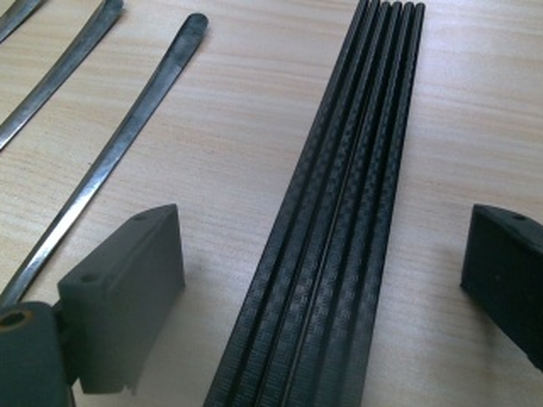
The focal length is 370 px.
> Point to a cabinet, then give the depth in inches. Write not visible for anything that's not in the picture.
not visible
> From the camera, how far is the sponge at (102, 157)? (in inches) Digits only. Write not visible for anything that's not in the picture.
not visible
> Please tell me the depth of the spoons at (100, 161) as seen from the camera. (in inches) Digits only. Write not visible for anything that's not in the picture.
5.0
